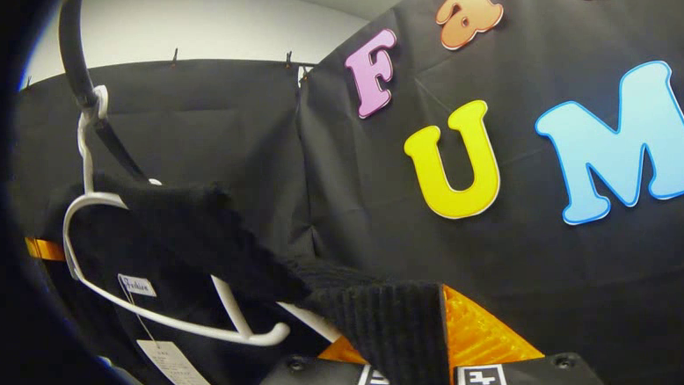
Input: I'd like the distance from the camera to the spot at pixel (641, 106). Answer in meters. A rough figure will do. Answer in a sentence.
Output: Along the camera's viewing axis, the spot at pixel (641, 106) is 0.27 meters out.
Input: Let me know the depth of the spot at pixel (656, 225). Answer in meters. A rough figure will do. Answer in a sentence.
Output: The spot at pixel (656, 225) lies at roughly 0.26 meters from the camera.
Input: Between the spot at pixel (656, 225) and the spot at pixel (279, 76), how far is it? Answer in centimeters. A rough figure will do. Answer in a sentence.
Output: A string stretched from the spot at pixel (279, 76) to the spot at pixel (656, 225) would measure 151 centimeters.
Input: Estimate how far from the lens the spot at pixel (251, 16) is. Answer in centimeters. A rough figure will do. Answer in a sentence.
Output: The range from the camera to the spot at pixel (251, 16) is 179 centimeters.
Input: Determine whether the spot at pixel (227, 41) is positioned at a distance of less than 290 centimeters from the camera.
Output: yes
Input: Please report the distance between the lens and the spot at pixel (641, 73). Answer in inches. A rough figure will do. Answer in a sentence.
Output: The camera sees the spot at pixel (641, 73) at a depth of 10 inches.
